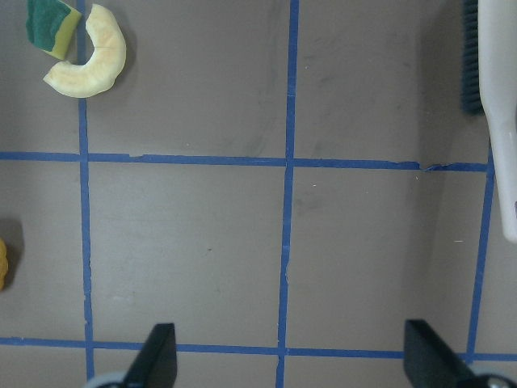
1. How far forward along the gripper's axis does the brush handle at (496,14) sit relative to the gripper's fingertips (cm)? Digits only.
22.8
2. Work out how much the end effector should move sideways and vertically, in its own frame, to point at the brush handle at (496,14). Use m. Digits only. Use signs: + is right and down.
[0.222, -0.217]
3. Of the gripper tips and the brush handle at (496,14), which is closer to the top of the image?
the brush handle at (496,14)
